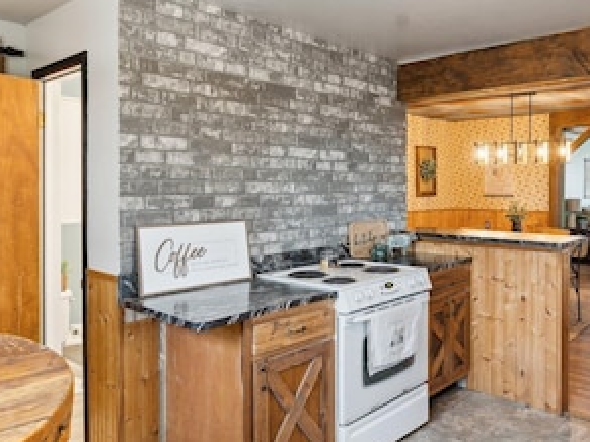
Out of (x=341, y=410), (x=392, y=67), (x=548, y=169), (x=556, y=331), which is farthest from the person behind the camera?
(x=548, y=169)

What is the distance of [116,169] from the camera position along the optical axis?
2626 millimetres

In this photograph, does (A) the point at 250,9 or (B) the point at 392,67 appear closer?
(A) the point at 250,9

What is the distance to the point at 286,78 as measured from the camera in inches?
132

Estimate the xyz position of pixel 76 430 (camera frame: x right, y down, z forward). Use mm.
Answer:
(-1312, 1268, 3436)

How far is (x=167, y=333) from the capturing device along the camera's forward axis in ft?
9.15

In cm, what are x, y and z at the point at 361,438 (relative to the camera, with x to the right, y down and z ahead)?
(35, 111, 277)

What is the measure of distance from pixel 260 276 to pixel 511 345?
1.80 m

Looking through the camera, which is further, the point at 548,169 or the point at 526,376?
the point at 548,169

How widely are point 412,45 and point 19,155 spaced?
257 centimetres

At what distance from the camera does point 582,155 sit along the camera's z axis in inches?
396

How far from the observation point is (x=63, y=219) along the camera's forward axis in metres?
5.02

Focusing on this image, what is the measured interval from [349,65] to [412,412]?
2338mm

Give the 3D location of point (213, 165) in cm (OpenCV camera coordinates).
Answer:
(-43, -31, 298)

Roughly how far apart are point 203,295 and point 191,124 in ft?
2.93

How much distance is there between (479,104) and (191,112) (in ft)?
11.6

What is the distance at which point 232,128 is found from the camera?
120 inches

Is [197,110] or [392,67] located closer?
[197,110]

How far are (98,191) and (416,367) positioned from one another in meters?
2.00

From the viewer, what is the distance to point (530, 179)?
7934 millimetres

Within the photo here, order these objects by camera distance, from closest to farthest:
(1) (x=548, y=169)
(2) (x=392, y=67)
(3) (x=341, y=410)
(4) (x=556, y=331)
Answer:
(3) (x=341, y=410), (4) (x=556, y=331), (2) (x=392, y=67), (1) (x=548, y=169)

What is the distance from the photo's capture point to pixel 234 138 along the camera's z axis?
10.1ft

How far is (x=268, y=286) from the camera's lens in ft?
9.39
